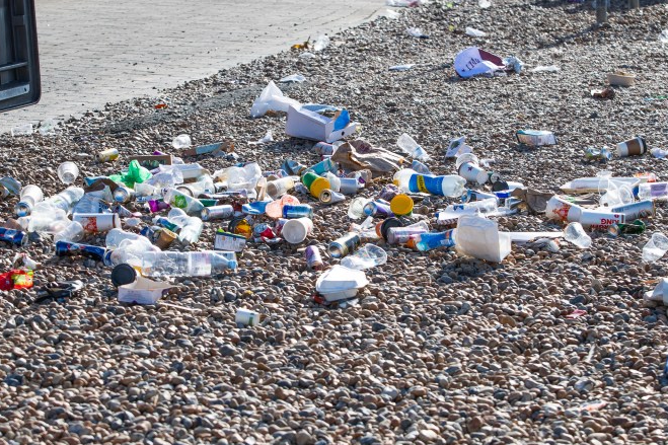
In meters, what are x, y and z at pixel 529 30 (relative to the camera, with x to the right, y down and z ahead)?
(1.77, -1.73, 21.01)

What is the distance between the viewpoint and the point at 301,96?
15.7 meters

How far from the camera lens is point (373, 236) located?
10.1 metres

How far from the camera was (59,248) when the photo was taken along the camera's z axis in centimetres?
960

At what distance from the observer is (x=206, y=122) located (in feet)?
46.8

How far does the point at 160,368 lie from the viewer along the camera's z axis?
7.45m

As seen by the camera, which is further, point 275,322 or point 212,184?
point 212,184

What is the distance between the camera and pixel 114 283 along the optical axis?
29.2 ft

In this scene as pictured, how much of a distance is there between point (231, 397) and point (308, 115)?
20.9ft

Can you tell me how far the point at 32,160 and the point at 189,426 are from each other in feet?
20.3

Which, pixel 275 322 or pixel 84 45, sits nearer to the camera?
pixel 275 322

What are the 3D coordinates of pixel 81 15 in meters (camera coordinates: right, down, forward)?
(-2.53, -2.07, 23.32)

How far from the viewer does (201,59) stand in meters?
18.7

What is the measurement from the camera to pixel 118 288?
8823mm

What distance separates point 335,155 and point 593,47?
7.53m

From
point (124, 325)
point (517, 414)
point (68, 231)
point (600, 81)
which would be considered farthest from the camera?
point (600, 81)

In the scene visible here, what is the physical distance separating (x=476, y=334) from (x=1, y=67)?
15.5 ft

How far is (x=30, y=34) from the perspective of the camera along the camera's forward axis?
12.2m

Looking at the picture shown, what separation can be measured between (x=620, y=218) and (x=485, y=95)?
5697mm

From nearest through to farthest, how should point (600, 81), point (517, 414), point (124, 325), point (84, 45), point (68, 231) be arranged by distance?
1. point (517, 414)
2. point (124, 325)
3. point (68, 231)
4. point (600, 81)
5. point (84, 45)

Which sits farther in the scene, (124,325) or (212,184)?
(212,184)

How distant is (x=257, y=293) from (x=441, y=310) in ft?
2.53

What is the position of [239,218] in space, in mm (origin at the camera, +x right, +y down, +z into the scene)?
(-427, -18, 10555)
